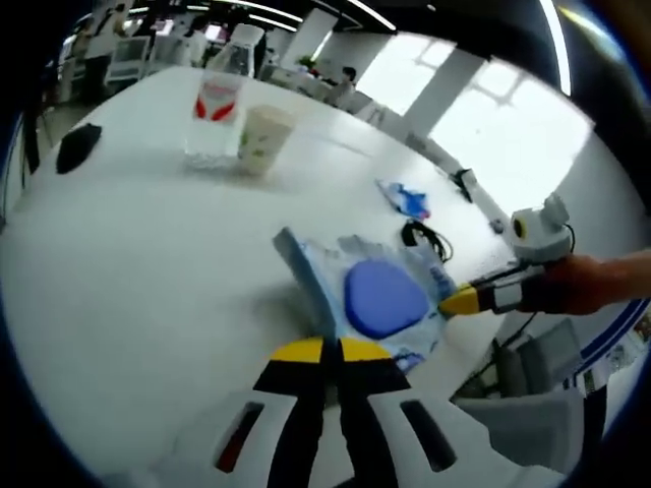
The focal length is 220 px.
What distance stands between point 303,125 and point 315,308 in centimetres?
51.6

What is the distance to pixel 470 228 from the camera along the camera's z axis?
73.2 cm

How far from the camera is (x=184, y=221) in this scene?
0.537ft

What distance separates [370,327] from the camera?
151mm

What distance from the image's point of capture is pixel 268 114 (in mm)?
219

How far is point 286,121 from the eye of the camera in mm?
229

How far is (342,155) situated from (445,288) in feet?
1.231

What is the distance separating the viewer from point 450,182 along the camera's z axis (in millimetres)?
1322

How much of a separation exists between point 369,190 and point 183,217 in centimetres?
33.3

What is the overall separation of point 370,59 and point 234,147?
500.3 cm

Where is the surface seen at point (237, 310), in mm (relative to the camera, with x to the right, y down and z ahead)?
(-71, 50, 144)

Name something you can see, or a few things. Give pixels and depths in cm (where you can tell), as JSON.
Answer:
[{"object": "water bottle", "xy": [216, 113]}, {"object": "clear plastic packet", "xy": [383, 297]}, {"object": "paper cup", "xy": [264, 137], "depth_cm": 21.6}, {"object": "white table", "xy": [153, 264], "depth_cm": 12.4}]

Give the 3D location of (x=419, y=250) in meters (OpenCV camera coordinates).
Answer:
(0.106, 0.008, 0.249)

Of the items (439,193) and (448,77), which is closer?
(439,193)

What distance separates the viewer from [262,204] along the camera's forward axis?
0.761 ft

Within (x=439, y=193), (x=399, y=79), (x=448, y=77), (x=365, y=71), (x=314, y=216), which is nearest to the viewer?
(x=314, y=216)

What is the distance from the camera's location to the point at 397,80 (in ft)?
9.667

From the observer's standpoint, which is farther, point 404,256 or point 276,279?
point 404,256
